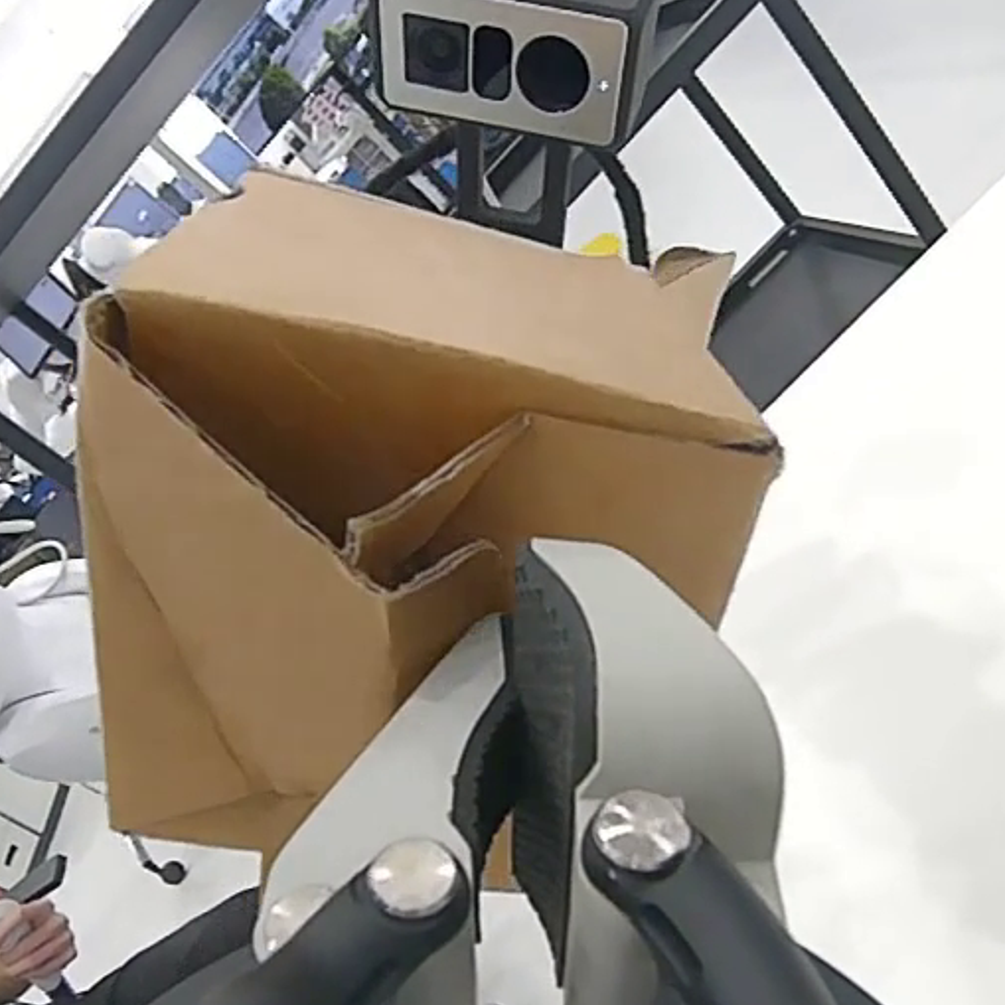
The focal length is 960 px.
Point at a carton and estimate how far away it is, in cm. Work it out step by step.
Pixel: (336, 401)
Opposite edges: (86, 531), (778, 467)
Span in the image = sqrt((778 - 86)^2 + (531 - 467)^2) = 695 px
Real span: about 9.2 cm
Depth = focal length * real span / span in the image = 960 * 9.2 / 695 = 12.7 cm
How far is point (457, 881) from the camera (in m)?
0.083
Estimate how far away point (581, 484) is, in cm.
12.7
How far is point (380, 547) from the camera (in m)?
0.120
